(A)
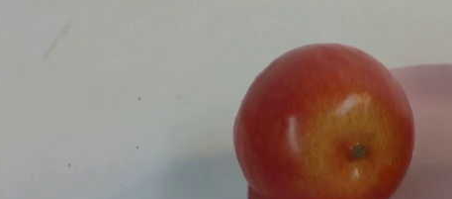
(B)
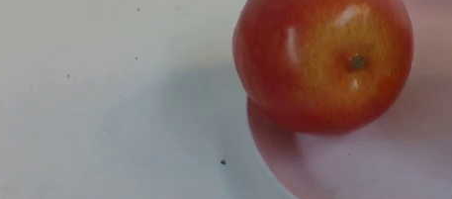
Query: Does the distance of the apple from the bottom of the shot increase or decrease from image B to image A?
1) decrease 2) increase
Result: 1
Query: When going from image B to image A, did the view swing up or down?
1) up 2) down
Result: 1
